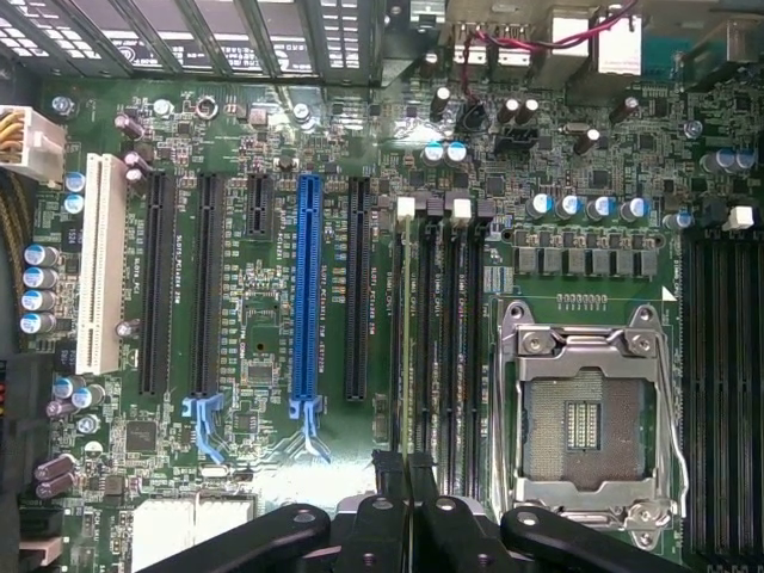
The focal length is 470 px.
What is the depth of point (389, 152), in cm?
20.2
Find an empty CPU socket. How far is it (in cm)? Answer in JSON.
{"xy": [585, 412], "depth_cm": 19.7}
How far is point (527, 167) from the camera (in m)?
0.204
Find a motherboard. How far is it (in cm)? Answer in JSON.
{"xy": [270, 322], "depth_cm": 19.7}
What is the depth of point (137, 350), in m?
0.189
